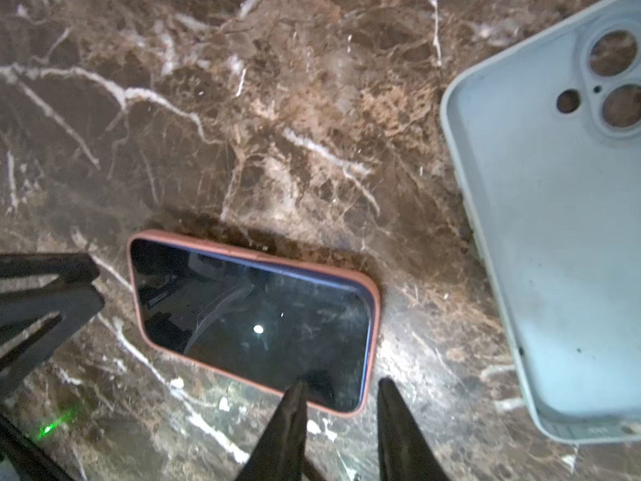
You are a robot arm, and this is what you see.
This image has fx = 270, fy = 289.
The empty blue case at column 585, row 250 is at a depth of 9.9cm.
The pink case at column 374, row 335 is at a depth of 13.2cm.
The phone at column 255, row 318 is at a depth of 15.4cm.
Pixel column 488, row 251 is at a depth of 11.2cm.
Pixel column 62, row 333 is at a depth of 14.2cm.
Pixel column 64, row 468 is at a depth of 28.3cm.
